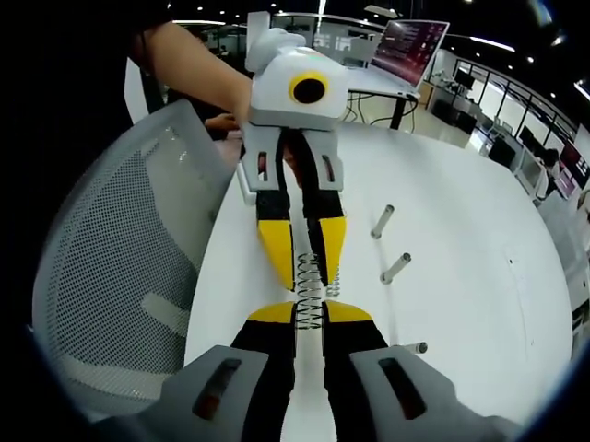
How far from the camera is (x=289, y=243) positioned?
0.428 ft

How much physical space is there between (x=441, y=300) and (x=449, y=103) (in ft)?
16.580

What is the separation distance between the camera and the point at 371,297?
0.210 metres

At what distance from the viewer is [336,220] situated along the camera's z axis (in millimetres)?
145

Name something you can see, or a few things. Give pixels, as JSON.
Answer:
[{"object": "grey mesh chair", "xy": [121, 259]}]

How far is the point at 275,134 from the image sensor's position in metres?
0.144

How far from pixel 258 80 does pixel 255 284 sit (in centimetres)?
20.5

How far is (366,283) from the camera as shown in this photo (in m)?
0.222

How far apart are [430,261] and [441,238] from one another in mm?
59

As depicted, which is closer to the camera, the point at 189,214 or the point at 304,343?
the point at 304,343

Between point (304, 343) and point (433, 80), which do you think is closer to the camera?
point (304, 343)

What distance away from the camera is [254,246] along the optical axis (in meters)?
0.250

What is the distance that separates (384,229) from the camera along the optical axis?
277 mm

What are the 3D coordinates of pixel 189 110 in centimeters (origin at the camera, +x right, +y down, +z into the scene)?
(-18.0, -17.0, 23.9)

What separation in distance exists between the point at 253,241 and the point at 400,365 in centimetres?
23.2

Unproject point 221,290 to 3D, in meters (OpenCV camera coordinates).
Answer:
(-0.096, 0.086, 0.206)

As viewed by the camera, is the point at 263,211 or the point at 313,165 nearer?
the point at 263,211

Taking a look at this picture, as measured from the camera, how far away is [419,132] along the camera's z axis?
2.528m
